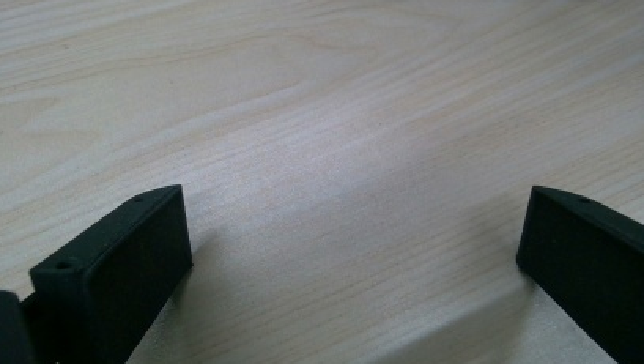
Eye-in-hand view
Checking: how far is the point at <81, 208> from the point at <436, 268>? (Unit: mm)
122 millimetres
distance from camera to the point at <503, 120>? (Unit: mm)
140 millimetres
The point at <320, 122> and the point at <621, 35>: distance? (Unit: mm)
160 millimetres
